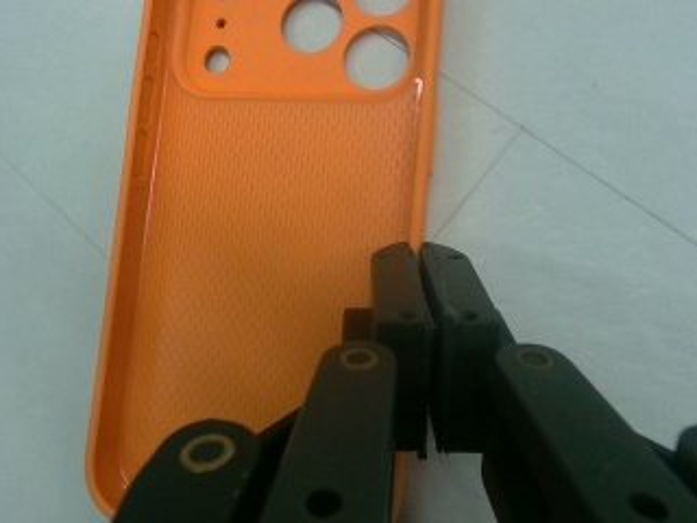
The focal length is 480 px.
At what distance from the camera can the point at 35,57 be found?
14.8 cm

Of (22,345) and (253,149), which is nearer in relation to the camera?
(253,149)

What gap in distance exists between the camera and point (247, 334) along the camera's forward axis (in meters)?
0.104

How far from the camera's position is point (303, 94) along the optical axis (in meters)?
0.107

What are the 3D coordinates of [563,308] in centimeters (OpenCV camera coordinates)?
(4.9, 1.1, 10.5)

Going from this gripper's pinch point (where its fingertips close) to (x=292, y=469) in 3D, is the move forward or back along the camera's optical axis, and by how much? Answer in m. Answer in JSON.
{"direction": "back", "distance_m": 0.061}

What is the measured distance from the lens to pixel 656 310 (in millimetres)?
101

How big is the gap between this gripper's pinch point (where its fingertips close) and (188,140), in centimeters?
6.3

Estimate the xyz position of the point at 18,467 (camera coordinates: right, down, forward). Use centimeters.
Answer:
(-9.0, 5.7, 13.4)

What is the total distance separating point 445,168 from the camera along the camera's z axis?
0.377ft

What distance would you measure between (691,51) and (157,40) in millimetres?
133

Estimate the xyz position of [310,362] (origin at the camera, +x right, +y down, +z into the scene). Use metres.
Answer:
(-0.008, 0.021, 0.100)

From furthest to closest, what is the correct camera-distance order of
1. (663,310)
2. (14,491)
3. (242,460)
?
1. (14,491)
2. (663,310)
3. (242,460)

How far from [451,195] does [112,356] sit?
0.281 feet

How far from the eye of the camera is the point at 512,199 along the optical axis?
0.362 feet

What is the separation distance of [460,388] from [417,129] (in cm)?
6.4

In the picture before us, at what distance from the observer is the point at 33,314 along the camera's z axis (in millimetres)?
138

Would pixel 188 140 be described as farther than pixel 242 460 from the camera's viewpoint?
Yes

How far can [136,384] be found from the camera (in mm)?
110

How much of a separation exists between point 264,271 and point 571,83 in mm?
84

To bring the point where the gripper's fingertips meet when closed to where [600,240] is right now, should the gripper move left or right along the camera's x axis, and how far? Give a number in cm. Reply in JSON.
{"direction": "right", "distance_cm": 4.3}

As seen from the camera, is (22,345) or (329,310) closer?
(329,310)

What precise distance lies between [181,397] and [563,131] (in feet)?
0.349

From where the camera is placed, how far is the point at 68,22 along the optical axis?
0.481 ft

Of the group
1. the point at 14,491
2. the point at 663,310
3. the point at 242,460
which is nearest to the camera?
the point at 242,460

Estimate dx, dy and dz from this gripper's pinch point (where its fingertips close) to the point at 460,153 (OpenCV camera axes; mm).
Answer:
(13, -33, 3)

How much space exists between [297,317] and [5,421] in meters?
0.098
